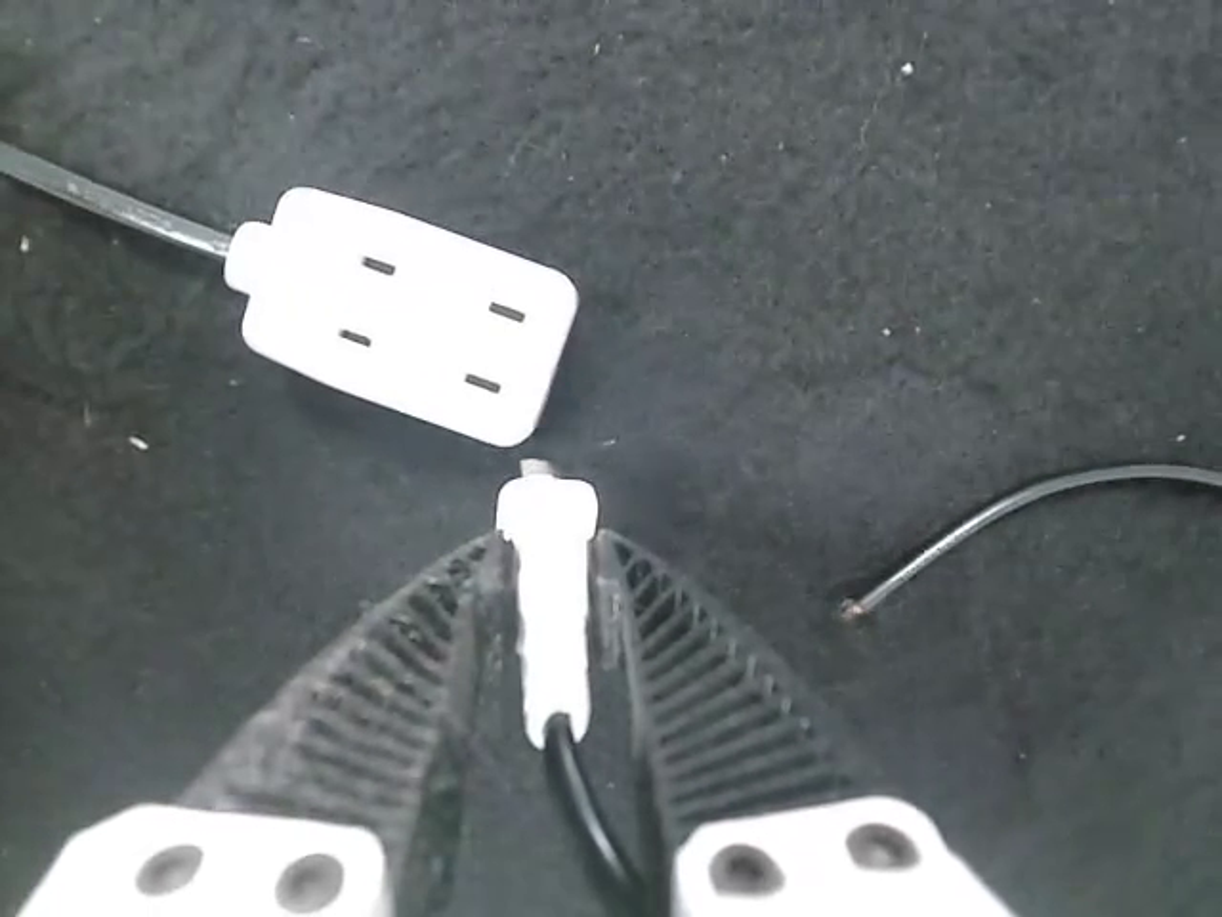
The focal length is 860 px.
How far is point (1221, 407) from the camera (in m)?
0.160
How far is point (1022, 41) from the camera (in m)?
0.151
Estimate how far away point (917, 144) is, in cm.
15.3
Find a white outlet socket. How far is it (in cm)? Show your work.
Pixel: (405, 342)
Opposite edges: (229, 250), (554, 369)
Size in pixels = √((554 - 229)² + (369 - 250)²) = 346 px
Physical size ≈ 5.7 cm
Depth = focal length · physical size / size in pixels = 860 · 5.7 / 346 = 14.2 cm
